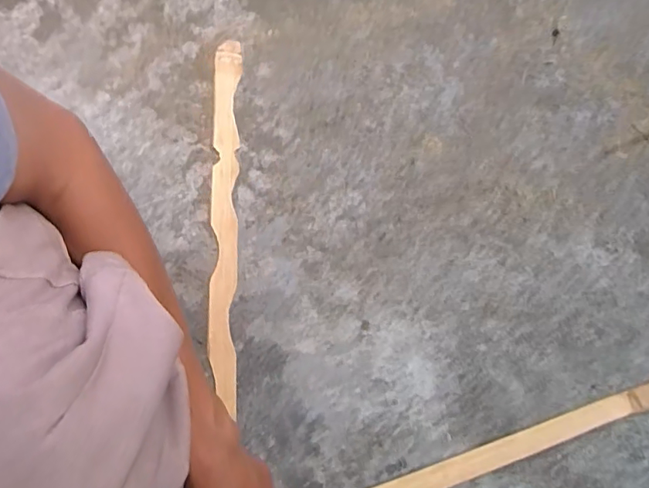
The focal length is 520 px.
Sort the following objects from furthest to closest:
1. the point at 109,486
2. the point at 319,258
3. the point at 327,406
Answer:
the point at 319,258
the point at 327,406
the point at 109,486

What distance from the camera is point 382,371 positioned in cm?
65.4

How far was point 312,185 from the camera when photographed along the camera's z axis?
2.457ft

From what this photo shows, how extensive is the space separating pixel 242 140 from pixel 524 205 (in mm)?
403

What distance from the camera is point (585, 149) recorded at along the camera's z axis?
0.877 meters

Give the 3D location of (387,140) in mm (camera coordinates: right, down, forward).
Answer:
(78, -140, 811)

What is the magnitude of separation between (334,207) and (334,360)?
0.213 metres

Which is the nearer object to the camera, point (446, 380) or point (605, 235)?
point (446, 380)

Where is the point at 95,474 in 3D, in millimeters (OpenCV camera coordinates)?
(-69, 69, 140)

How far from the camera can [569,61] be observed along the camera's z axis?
0.949 meters

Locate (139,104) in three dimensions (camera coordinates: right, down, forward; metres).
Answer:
(-0.269, -0.195, 0.746)

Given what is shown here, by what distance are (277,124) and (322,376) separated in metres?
0.366

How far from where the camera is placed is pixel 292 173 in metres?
0.749

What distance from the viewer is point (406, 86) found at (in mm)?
861

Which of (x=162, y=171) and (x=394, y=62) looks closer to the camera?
(x=162, y=171)

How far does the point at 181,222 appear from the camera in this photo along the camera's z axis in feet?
2.233

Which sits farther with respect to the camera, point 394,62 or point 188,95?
point 394,62

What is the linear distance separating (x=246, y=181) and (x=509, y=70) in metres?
0.452

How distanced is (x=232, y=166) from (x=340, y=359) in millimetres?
290

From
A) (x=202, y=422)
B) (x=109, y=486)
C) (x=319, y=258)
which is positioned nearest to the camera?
(x=109, y=486)

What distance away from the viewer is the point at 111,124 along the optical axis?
723 millimetres

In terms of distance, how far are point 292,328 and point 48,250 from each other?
435mm

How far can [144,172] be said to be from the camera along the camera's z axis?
2.301 feet
